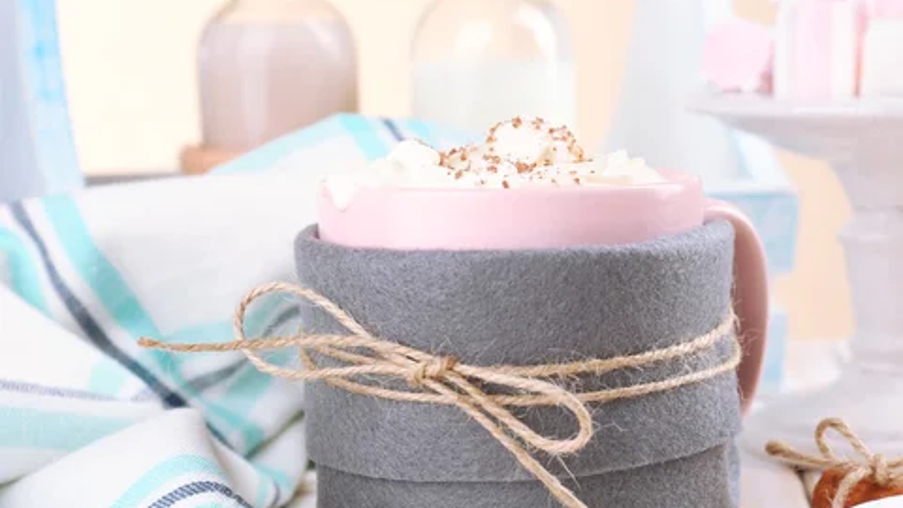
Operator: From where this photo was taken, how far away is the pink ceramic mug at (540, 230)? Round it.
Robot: 49 centimeters.
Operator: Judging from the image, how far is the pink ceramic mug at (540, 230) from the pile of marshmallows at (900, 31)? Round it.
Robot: 15 centimeters.
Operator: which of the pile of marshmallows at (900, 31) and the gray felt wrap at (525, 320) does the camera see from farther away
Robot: The pile of marshmallows.
